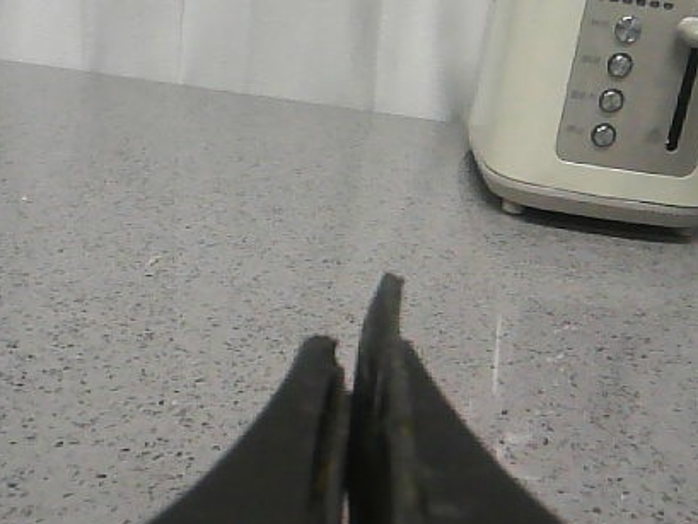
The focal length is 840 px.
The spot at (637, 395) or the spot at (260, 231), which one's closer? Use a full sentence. From the camera's viewpoint, the closer of the spot at (260, 231) and the spot at (637, 395) is the spot at (637, 395).
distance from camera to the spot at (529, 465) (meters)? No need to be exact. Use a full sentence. The spot at (529, 465) has a depth from the camera of 0.29 meters.
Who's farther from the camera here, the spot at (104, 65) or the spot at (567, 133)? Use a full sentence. For the spot at (104, 65) versus the spot at (567, 133), the deeper object is the spot at (104, 65).
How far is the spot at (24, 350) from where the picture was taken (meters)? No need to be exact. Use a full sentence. The estimated depth of the spot at (24, 350) from the camera is 0.32 meters.
